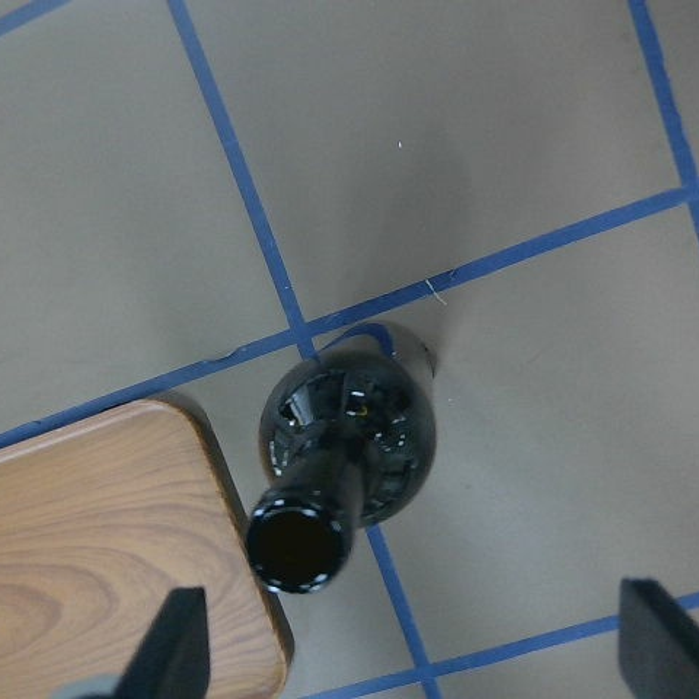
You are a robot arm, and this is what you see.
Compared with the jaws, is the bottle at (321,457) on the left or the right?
left
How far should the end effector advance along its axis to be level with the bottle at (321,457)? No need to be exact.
About 0.08 metres along the axis.
